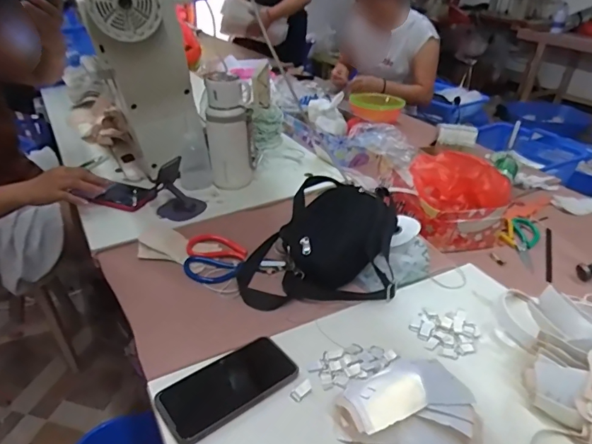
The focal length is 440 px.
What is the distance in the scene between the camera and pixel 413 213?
0.94 meters

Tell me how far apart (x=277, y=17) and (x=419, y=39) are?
0.73 m

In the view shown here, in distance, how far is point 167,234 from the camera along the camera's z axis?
0.79 m

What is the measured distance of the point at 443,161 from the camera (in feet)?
2.93

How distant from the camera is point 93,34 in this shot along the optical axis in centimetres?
72.6

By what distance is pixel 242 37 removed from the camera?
7.387ft

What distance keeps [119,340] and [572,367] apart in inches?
52.93

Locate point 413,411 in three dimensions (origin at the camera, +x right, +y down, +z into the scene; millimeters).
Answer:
(115, 186, 431)

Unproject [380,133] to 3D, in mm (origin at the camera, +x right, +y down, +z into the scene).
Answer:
(209, -218, 1102)

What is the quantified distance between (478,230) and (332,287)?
0.37 metres

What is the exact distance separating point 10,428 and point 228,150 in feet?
3.43

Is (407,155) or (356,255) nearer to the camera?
(356,255)

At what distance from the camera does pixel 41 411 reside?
4.330ft

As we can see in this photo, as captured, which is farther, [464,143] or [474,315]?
[464,143]

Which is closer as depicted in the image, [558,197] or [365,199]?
[365,199]

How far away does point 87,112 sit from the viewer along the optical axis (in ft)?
4.31

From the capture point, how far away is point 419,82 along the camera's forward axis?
172.8 cm

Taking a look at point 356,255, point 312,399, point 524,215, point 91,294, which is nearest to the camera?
point 312,399

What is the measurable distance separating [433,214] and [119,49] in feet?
2.12

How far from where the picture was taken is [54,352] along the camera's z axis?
1.41 metres

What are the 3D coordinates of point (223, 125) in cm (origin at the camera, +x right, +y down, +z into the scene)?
(-14.1, -18.8, 87.0)

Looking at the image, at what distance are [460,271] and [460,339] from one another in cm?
15.9

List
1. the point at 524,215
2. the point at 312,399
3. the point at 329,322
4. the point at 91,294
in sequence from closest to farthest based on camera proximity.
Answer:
the point at 312,399 → the point at 329,322 → the point at 524,215 → the point at 91,294
